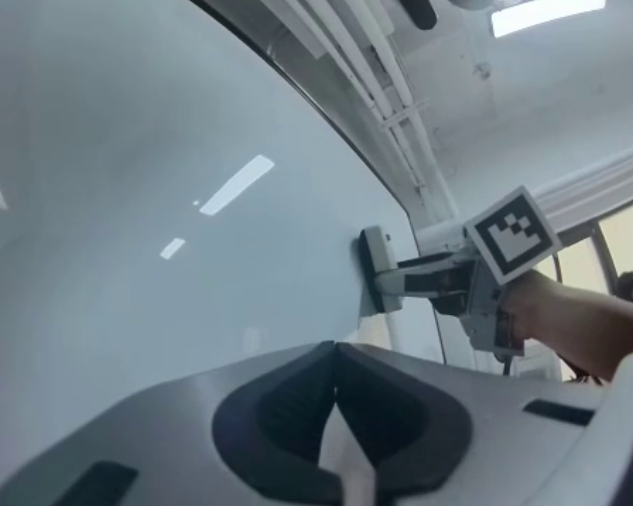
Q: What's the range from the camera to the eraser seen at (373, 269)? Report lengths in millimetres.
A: Estimated at 262 millimetres.
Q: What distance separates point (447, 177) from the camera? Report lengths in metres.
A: The depth is 2.068 metres.
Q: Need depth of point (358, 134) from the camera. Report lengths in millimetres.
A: Roughly 1813 millimetres from the viewpoint.
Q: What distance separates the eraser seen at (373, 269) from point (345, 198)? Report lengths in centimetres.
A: Best guess: 11.6 centimetres.
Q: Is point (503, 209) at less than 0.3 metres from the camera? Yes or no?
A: yes
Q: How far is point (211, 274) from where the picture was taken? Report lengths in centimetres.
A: Somewhere near 12.3 centimetres.
